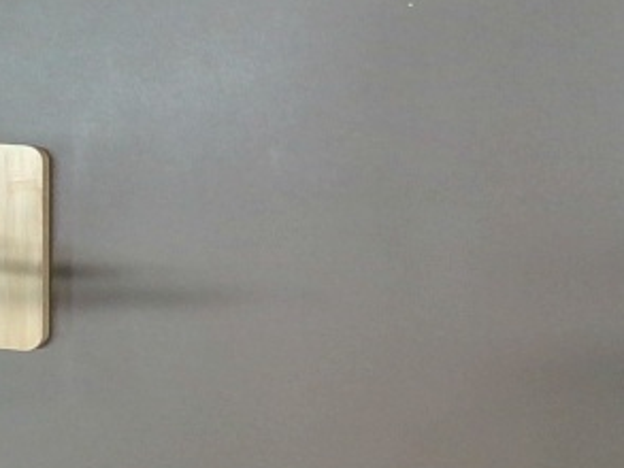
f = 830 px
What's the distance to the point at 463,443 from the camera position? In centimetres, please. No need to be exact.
Around 64 cm.

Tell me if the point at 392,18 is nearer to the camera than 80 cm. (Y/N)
Y.

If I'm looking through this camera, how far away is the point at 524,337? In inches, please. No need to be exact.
Around 25 in.

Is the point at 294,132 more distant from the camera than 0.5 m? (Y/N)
Y.

